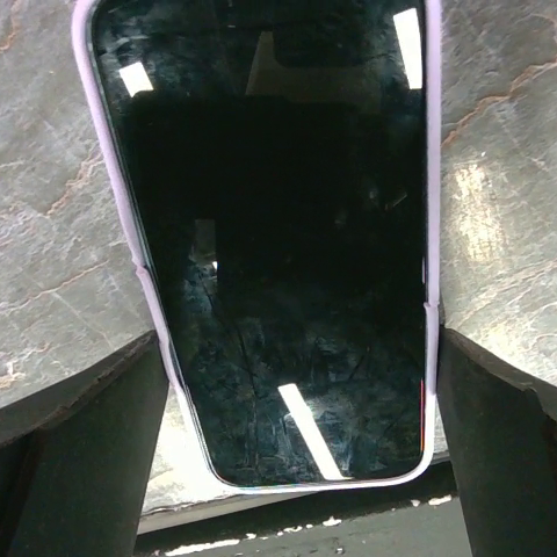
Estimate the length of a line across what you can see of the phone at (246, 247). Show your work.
True size: about 7.9 cm
Opposite edges: (129, 247), (439, 247)
Size in pixels = 439 - 129 = 310 px
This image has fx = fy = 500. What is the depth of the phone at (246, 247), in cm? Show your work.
Depth = focal length * true size / size in pixels = 500 * 7.9 / 310 = 12.7 cm
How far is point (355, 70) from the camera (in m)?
0.108
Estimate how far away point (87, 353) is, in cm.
15.6
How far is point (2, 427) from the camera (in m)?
0.079
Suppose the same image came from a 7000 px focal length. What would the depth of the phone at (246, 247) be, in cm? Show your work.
Depth = focal length * true size / size in pixels = 7000 * 7.9 / 310 = 178.4 cm
